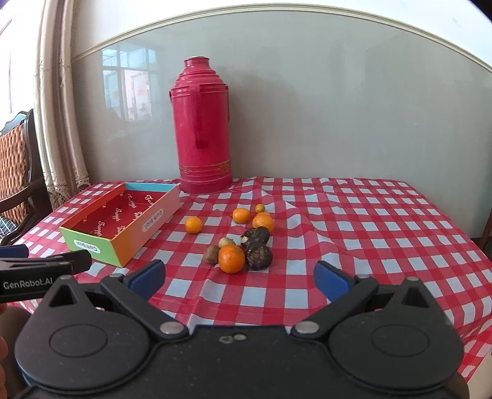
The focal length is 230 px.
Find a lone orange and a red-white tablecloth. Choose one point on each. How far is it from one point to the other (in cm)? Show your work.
Lone orange: pixel (193, 224), depth ≈ 43.0 cm
Red-white tablecloth: pixel (369, 230), depth ≈ 41.0 cm
Difference across the image ≈ 35.0 cm
Depth difference = 43.0 - 41.0 = 2.0 cm
Total distance = √(difference across the image² + depth difference²) = √(35.0² + 2.0²) = 35.1 cm
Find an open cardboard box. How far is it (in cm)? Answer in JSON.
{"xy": [92, 243], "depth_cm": 33.6}
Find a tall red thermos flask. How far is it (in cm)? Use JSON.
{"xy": [203, 125], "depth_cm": 53.1}
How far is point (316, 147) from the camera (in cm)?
66.5
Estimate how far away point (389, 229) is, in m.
0.40
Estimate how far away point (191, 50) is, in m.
0.58
